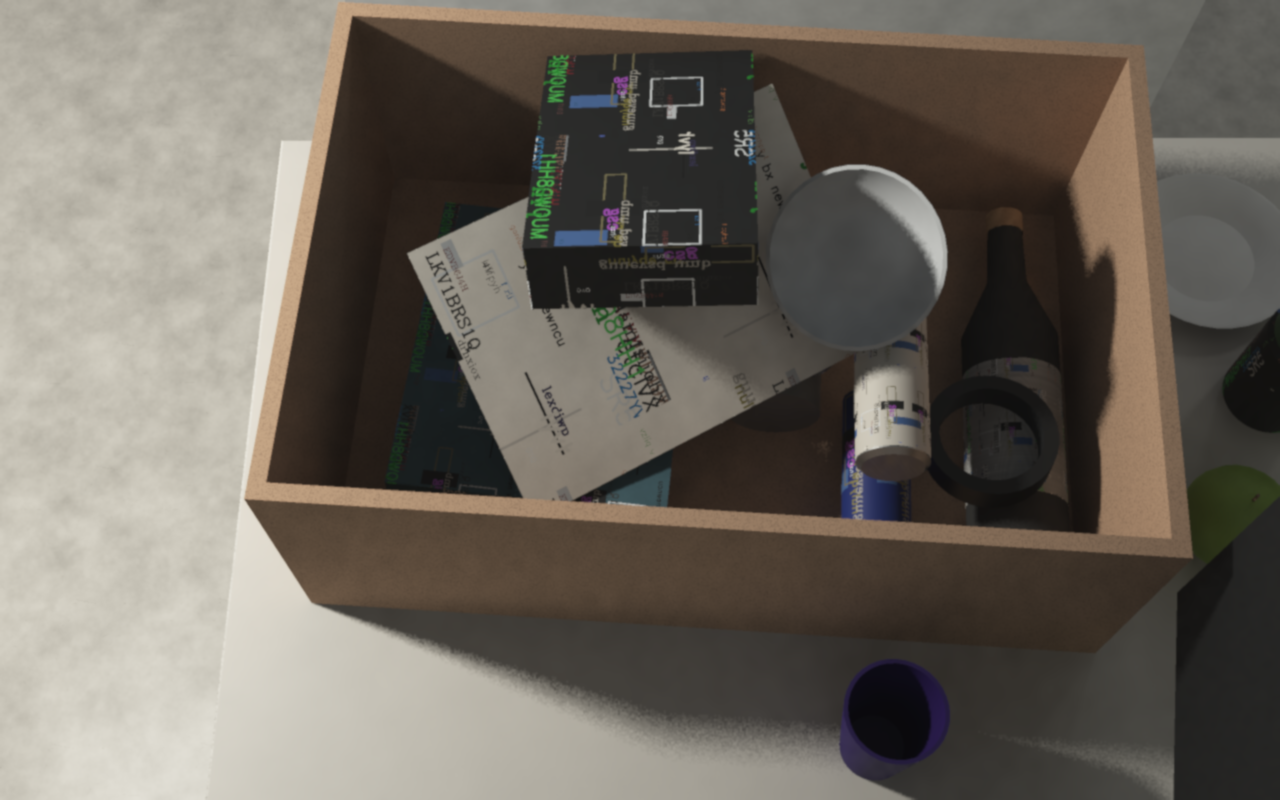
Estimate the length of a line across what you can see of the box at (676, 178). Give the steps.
Physical size: about 15.3 cm
Edges: (531, 181), (755, 177)
Size in the image = sqrt((755 - 531)^2 + (181 - 177)^2) = 224 px
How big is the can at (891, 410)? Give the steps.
Physical size: about 9.7 cm
Edges: (891, 344), (893, 480)
Size in the image = sqrt((893 - 891)^2 + (480 - 344)^2) = 136 px
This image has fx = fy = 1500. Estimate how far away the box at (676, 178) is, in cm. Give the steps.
Distance from the camera = focal length * physical size / size in the image = 1500 * 15.3 / 224 = 102.5 cm
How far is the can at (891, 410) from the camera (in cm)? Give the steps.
Distance from the camera = focal length * physical size / size in the image = 1500 * 9.7 / 136 = 107.0 cm
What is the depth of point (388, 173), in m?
1.288
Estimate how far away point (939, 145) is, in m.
1.218
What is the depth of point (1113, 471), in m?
1.078
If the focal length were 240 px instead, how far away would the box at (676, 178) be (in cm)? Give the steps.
Distance from the camera = focal length * physical size / size in the image = 240 * 15.3 / 224 = 16.4 cm
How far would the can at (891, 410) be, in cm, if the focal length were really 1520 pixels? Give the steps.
Distance from the camera = focal length * physical size / size in the image = 1520 * 9.7 / 136 = 108.4 cm
